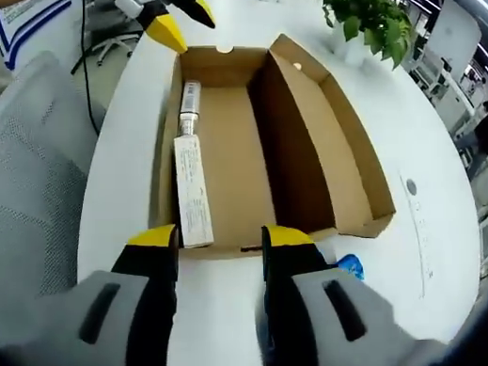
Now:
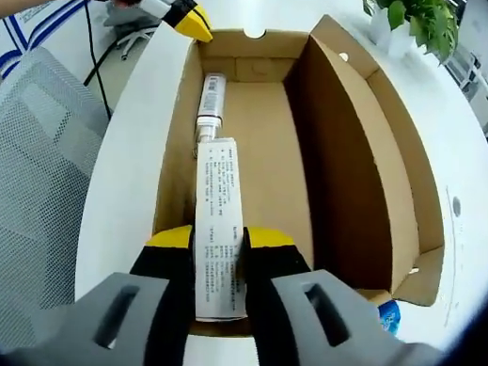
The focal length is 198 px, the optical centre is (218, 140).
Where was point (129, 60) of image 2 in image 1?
[104, 66]
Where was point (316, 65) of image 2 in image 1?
[272, 73]
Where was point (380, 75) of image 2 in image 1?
[330, 81]
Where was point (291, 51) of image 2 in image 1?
[254, 62]
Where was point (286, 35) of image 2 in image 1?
[249, 50]
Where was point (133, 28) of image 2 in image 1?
[109, 35]
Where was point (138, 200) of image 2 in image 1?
[132, 180]
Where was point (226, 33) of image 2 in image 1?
[200, 48]
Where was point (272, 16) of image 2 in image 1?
[241, 28]
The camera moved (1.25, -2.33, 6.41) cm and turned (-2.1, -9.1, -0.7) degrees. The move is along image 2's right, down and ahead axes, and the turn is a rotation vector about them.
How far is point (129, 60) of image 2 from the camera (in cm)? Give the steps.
In image 1: (104, 66)
Lens distortion: too large to triangulate
Depth by eye ≈ 172.6 cm
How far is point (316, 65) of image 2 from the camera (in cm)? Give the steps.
In image 1: (272, 73)
Lens distortion: too large to triangulate
Depth by eye ≈ 20.7 cm
